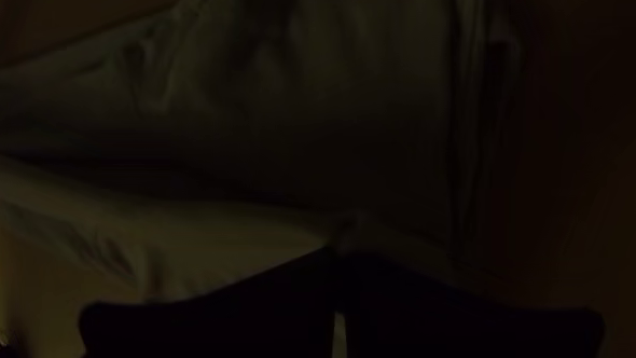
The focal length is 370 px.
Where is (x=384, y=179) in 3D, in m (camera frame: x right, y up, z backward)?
(0.027, 0.000, -0.148)

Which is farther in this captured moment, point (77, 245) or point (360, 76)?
point (77, 245)

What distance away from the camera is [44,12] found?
0.877 ft

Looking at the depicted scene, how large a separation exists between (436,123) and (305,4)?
0.073 metres

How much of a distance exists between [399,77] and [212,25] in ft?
0.266

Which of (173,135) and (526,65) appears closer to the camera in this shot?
(526,65)

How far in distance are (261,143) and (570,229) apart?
0.157 metres

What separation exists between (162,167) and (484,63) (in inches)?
6.56

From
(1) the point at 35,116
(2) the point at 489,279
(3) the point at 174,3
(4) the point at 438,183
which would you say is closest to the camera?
(4) the point at 438,183

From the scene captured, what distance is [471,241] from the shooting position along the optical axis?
0.159 metres

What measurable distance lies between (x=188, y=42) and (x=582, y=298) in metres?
0.237

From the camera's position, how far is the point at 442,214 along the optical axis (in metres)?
0.143

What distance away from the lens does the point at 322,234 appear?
14.4 cm

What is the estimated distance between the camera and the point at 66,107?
211mm

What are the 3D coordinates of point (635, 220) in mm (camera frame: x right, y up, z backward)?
(165, -25, -140)

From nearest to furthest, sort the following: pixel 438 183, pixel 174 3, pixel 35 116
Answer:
pixel 438 183 < pixel 174 3 < pixel 35 116

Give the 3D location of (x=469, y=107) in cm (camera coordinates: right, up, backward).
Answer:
(6.1, 2.9, -14.0)

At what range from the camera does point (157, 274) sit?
18.7 centimetres

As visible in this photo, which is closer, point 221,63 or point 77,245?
point 221,63

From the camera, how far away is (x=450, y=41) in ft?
0.462

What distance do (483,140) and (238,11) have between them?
12.1 centimetres

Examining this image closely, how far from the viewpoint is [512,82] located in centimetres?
15.2

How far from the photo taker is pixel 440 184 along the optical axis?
0.457 ft
